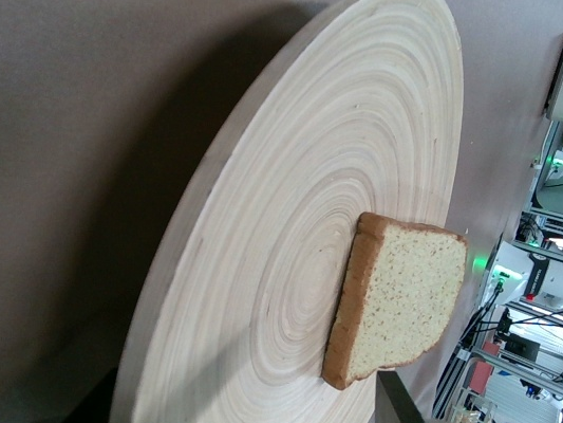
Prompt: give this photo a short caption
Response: a slice of bread on a round wooden board.

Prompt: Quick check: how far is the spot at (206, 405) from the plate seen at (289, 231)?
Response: Looks like 0.082 m.

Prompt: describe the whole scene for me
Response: a thick slice of bread with a brown crust rests on a round wooden board with a swirling ring pattern, and the board casts a dark shadow on the brownish-grey surface. the view is tilted, and along the right side there's a cluttered background with cables, metal framing and a green light. a dark piece that looks like part of a gripper pokes in at the bottom edge.

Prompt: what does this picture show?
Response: a slice of bread with a brown crust sits on a round, light-coloured wooden board on a table.

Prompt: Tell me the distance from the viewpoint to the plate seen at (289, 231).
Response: The depth is 0.191 m.

